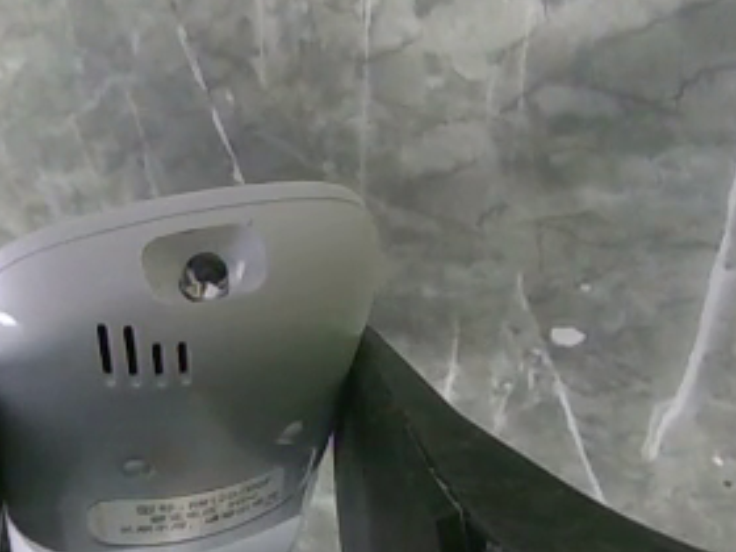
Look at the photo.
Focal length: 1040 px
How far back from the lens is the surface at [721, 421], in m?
0.219 m
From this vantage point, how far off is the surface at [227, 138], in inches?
10.3 in
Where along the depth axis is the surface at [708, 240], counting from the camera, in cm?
19.5 cm
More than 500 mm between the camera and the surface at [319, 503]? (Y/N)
N
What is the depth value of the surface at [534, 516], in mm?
84 mm
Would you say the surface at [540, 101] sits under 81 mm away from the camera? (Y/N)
N
